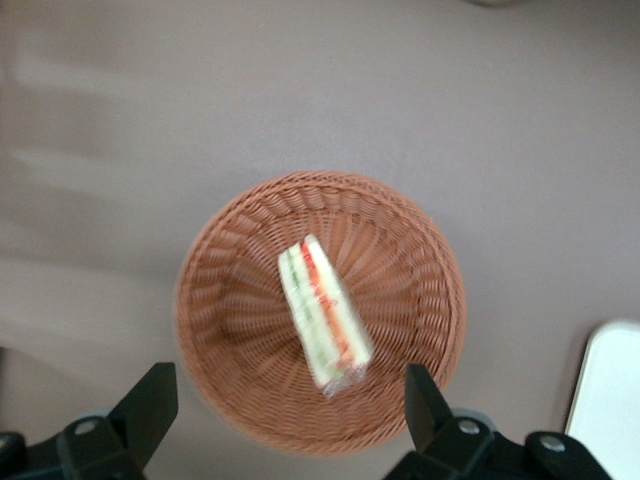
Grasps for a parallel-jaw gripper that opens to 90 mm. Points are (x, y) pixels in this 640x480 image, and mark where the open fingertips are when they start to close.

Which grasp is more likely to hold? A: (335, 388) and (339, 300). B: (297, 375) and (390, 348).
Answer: B

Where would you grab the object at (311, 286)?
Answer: [[287, 357], [376, 312]]

